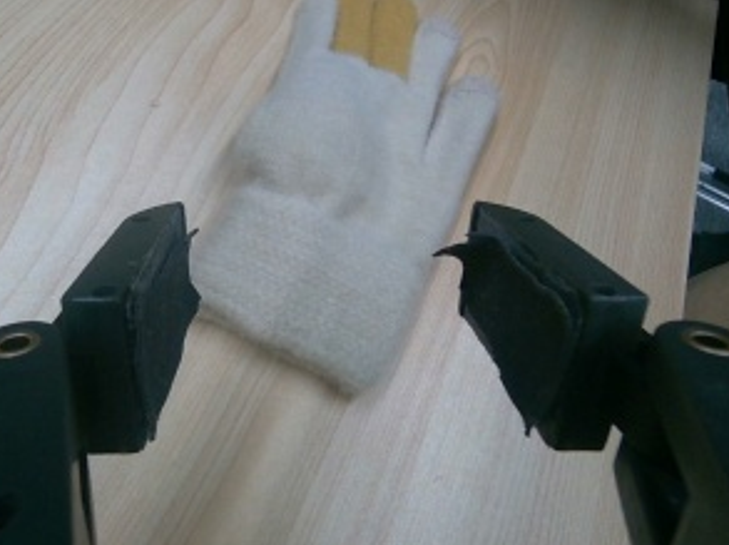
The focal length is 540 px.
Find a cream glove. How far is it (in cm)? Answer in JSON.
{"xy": [354, 145], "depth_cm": 23.0}
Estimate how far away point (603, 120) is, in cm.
26.3
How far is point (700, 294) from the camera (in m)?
0.246
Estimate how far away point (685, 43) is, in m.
0.304
